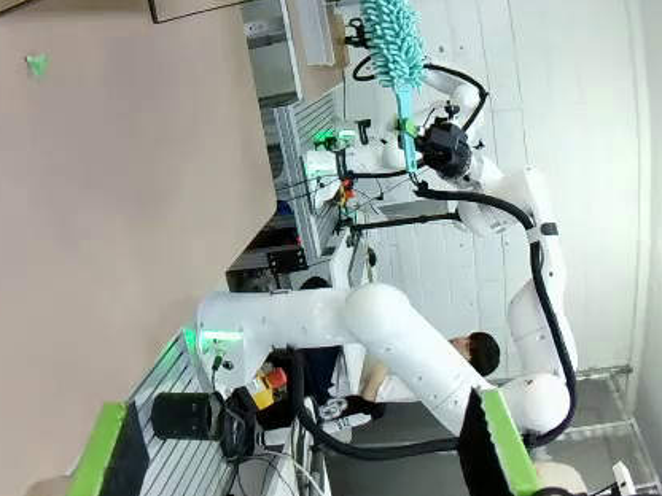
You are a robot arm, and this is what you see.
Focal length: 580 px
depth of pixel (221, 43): 0.93 metres
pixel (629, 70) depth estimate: 2.98 metres
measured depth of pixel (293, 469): 1.21 metres
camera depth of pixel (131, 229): 0.61 metres
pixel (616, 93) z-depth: 3.05 metres
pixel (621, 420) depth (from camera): 3.32 metres
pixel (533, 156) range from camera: 3.30 metres
